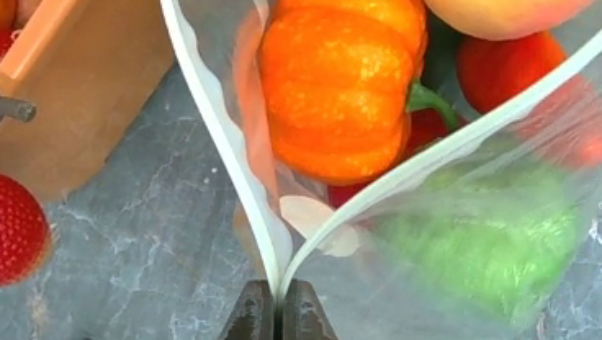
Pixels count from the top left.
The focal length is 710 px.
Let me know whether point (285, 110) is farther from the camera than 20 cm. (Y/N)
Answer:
Y
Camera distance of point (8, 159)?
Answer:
27.1 cm
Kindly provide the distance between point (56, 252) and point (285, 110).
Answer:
22.3 cm
